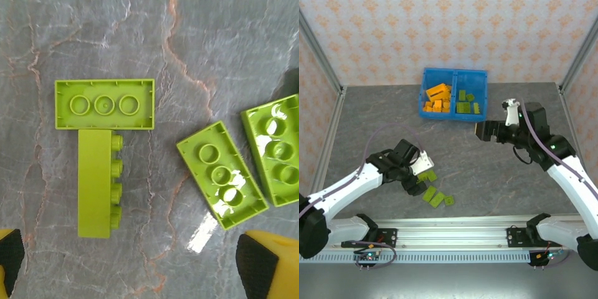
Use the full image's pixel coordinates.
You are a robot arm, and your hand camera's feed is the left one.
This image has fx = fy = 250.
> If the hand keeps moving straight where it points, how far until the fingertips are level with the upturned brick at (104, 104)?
8.7 centimeters
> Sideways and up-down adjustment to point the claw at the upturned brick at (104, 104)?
1.7 centimeters to the left, then 2.9 centimeters up
